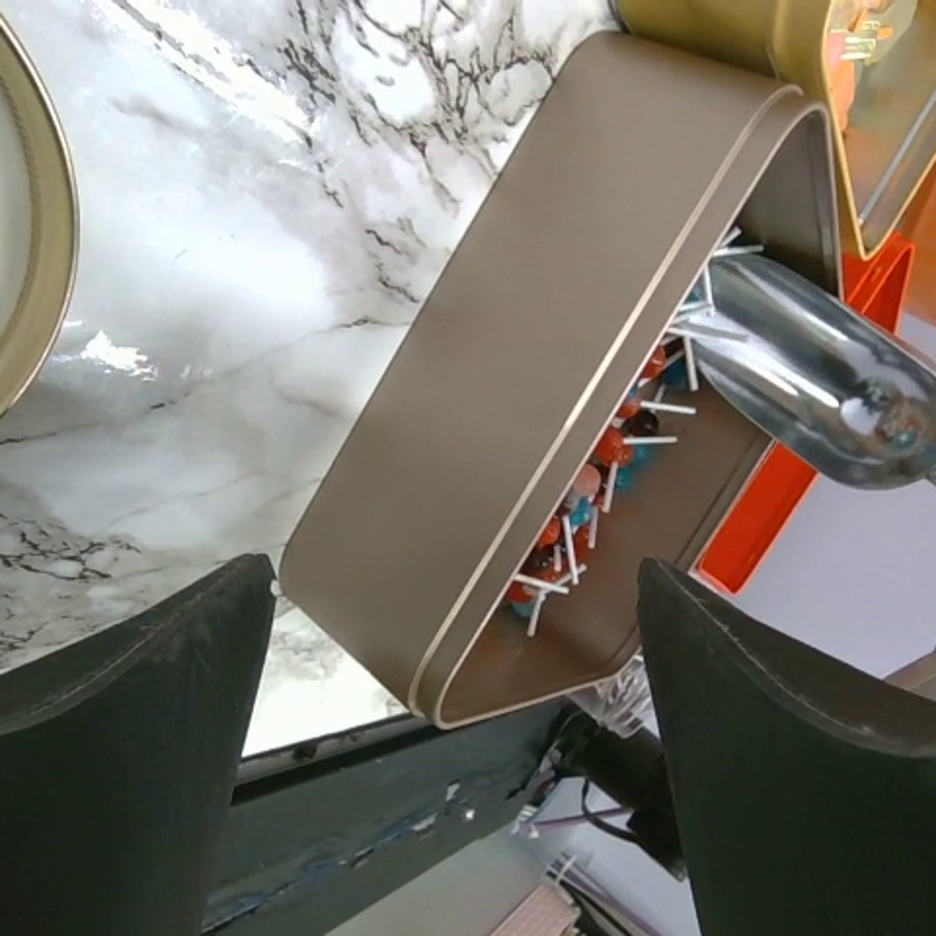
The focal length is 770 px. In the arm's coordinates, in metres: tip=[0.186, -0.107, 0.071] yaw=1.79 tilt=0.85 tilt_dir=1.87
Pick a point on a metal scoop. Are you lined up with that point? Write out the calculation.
Metal scoop: pixel (837, 389)
Spot straight below the gripper: (256, 430)
Offset right in the picture ~ 0.180 m
Offset up in the picture ~ -0.057 m, ignoring height (the point only appears above the landing spot because of the viewpoint)
Picture right, in the arm's axes = (cos(yaw), sin(yaw)) = (cos(1.79), sin(1.79)) = (-0.217, 0.976)
Picture up, in the arm's axes = (-sin(yaw), cos(yaw)) = (-0.976, -0.217)
Move = offset right * picture right + offset up * picture up = 0.180 * (-0.217, 0.976) + (-0.057) * (-0.976, -0.217) = (0.017, 0.188) m
New position = tip + move = (0.186, -0.107) + (0.017, 0.188) = (0.203, 0.081) m
Length of the move = sqrt(0.017**2 + 0.188**2) = 0.189 m
Lined up (within 0.02 m)? 0.189 >= 0.02, so no
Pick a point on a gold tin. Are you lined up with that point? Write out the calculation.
Gold tin: pixel (656, 145)
Spot straight below the gripper: (256, 430)
Offset right in the picture ~ 0.103 m
Offset up in the picture ~ 0.043 m
Picture right, in the arm's axes = (cos(yaw), sin(yaw)) = (cos(1.79), sin(1.79)) = (-0.217, 0.976)
Picture up, in the arm's axes = (-sin(yaw), cos(yaw)) = (-0.976, -0.217)
Move = offset right * picture right + offset up * picture up = 0.103 * (-0.217, 0.976) + 0.043 * (-0.976, -0.217) = (-0.064, 0.091) m
New position = tip + move = (0.186, -0.107) + (-0.064, 0.091) = (0.122, -0.016) m
Length of the move = sqrt((-0.064)**2 + 0.091**2) = 0.111 m
Lined up (within 0.02 m)? 0.111 >= 0.02, so no
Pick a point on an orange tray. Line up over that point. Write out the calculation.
Orange tray: pixel (876, 283)
Spot straight below the gripper: (256, 430)
Offset right in the picture ~ 0.274 m
Offset up in the picture ~ -0.067 m, ignoring height (the point only appears above the landing spot because of the viewpoint)
Picture right, in the arm's axes = (cos(yaw), sin(yaw)) = (cos(1.79), sin(1.79)) = (-0.217, 0.976)
Picture up, in the arm's axes = (-sin(yaw), cos(yaw)) = (-0.976, -0.217)
Move = offset right * picture right + offset up * picture up = 0.274 * (-0.217, 0.976) + (-0.067) * (-0.976, -0.217) = (0.006, 0.282) m
New position = tip + move = (0.186, -0.107) + (0.006, 0.282) = (0.192, 0.175) m
Length of the move = sqrt(0.006**2 + 0.282**2) = 0.282 m
Lined up already (within 0.02 m)? 0.282 >= 0.02, so no
